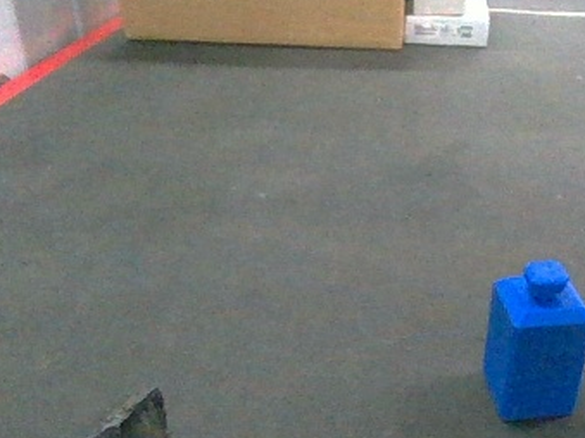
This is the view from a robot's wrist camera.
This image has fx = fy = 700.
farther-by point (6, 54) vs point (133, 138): 23.5 centimeters.
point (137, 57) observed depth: 113.3 centimeters.
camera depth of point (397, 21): 113.2 centimeters.
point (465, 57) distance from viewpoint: 111.2 centimeters.
